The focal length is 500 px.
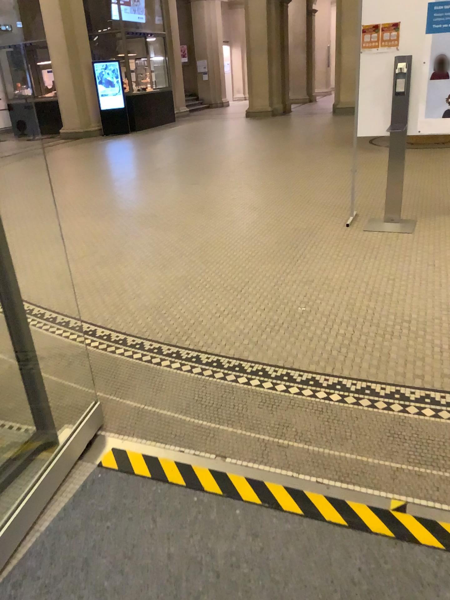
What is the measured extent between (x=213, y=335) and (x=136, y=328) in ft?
1.57

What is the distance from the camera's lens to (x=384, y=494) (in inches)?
65.6

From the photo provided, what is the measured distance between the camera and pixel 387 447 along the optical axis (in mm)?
1874

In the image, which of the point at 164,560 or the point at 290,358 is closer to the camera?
the point at 164,560

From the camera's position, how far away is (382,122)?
4152 millimetres

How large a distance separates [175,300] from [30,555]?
1.88 m

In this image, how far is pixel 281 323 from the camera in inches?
111

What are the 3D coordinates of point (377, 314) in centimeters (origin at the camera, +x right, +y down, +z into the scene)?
(88, 12, 285)

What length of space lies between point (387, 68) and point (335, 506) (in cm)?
358

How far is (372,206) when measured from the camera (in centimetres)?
483

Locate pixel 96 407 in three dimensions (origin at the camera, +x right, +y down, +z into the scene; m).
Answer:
(-0.54, 0.48, 2.09)

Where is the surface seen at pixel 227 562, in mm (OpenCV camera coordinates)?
(10, 802, 1480)

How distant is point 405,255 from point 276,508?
253 centimetres

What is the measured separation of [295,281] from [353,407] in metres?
1.39

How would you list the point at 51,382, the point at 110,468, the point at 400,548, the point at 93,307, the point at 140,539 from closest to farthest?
the point at 400,548 → the point at 140,539 → the point at 110,468 → the point at 51,382 → the point at 93,307

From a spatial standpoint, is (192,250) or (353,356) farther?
(192,250)

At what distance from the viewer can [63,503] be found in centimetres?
172

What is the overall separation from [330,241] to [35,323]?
236cm

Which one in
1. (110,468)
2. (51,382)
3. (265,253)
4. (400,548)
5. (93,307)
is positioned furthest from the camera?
(265,253)

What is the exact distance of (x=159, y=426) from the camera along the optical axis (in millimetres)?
2078

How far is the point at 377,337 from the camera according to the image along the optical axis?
8.58 feet

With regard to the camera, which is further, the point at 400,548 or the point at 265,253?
the point at 265,253

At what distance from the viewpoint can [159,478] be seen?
181 centimetres
